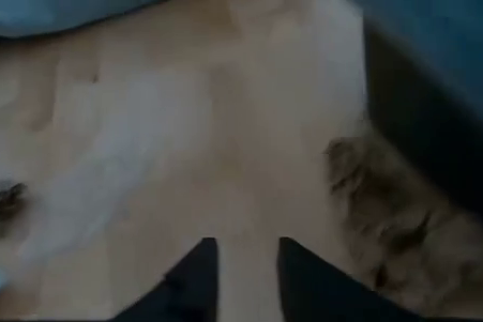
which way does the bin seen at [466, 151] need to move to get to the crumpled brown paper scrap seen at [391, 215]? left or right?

left

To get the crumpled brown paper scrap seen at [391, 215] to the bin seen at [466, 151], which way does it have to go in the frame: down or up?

up

